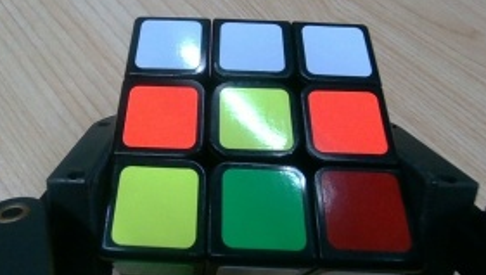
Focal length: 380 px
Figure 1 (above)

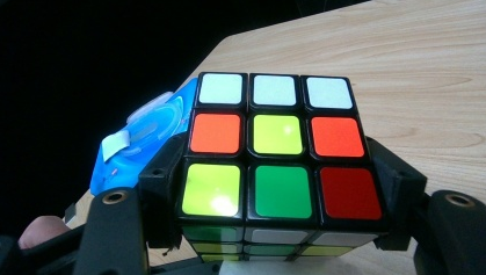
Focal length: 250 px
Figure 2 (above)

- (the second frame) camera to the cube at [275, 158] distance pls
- Approximately 6.5 cm
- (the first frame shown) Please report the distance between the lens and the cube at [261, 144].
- Approximately 6.7 cm
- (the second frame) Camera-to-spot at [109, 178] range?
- Approximately 31.7 cm
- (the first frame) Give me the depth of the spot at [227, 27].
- Approximately 7.9 cm
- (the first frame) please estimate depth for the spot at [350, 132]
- Approximately 7.0 cm
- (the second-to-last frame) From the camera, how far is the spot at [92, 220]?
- Approximately 6.3 cm
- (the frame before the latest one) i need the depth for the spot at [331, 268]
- Approximately 6.0 cm
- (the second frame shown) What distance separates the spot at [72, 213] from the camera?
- Approximately 44.8 cm
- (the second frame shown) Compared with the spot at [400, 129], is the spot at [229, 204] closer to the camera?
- Yes
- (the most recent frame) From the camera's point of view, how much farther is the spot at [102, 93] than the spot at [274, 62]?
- Approximately 19.7 cm
